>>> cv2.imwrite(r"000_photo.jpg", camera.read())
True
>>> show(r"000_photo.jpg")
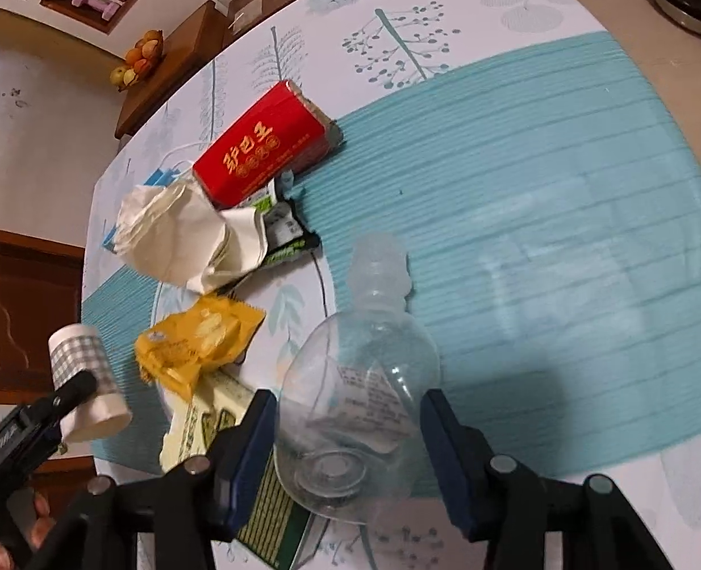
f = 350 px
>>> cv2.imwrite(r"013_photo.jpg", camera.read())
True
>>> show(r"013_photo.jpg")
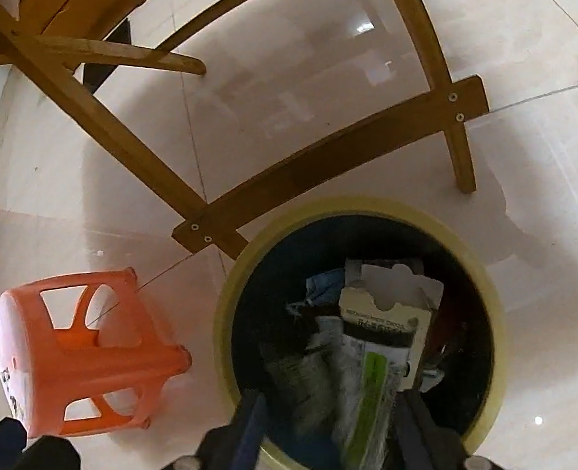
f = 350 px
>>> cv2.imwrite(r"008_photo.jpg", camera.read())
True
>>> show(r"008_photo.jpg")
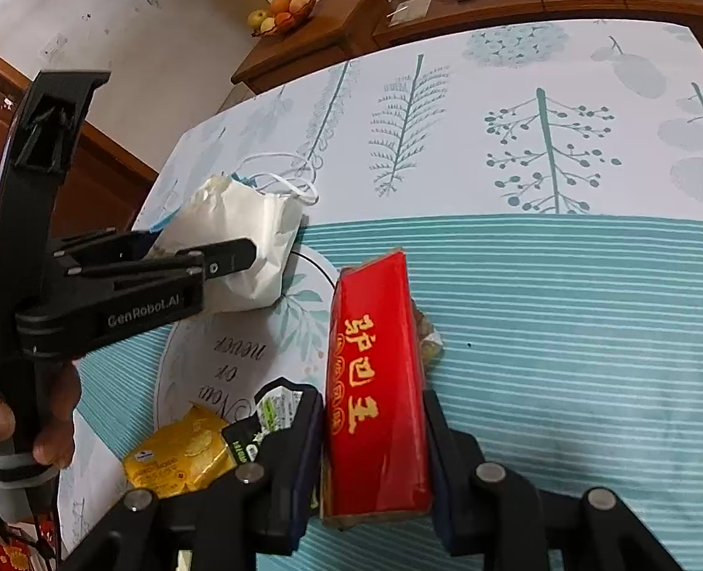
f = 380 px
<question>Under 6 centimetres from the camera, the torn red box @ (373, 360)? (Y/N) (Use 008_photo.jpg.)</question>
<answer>N</answer>
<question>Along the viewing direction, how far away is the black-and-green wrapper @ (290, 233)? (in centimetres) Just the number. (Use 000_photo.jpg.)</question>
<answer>20.8</answer>
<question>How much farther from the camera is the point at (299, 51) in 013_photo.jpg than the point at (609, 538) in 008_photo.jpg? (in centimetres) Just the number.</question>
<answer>59.7</answer>
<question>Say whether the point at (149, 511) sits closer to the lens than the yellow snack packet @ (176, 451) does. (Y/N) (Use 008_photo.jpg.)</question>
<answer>Y</answer>
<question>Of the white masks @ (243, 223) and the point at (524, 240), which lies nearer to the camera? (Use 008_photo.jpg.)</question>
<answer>point at (524, 240)</answer>
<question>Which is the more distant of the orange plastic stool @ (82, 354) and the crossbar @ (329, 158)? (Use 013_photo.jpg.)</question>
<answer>orange plastic stool</answer>
